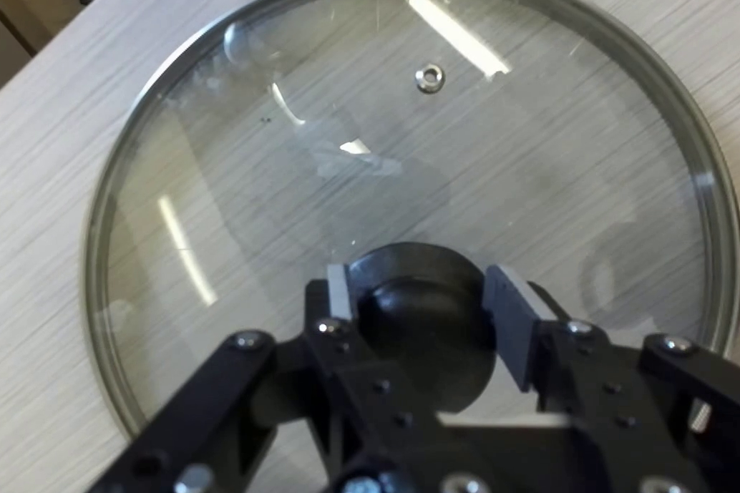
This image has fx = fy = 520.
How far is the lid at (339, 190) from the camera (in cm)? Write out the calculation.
Physical span ≈ 23.8 cm
Opposite edges: (89, 226), (713, 138)
Apparent span = √((713 − 89)² + (226 − 138)²) = 630 px
Depth = focal length × physical span ÷ apparent span = 520 × 23.8 ÷ 630 = 19.6 cm
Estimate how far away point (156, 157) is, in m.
0.209
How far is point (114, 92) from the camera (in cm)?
20.6
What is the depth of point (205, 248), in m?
0.215
